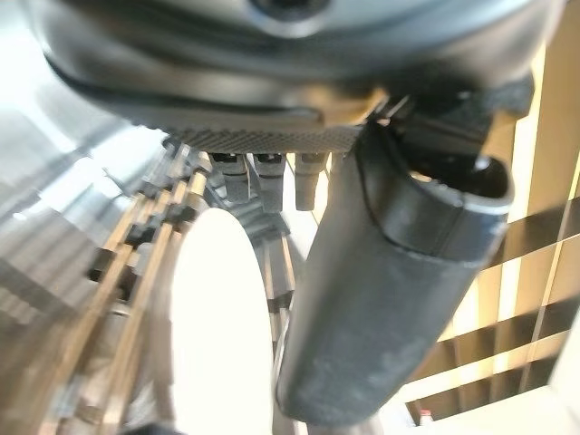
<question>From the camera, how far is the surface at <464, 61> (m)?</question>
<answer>roughly 0.042 m</answer>
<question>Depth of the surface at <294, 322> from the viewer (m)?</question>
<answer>roughly 0.078 m</answer>
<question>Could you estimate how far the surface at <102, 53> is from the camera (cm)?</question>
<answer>roughly 4.7 cm</answer>
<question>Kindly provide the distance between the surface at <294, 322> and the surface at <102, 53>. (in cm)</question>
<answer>roughly 7.2 cm</answer>
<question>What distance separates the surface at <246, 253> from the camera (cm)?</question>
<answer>roughly 31.4 cm</answer>
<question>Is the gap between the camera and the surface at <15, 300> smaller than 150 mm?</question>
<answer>no</answer>
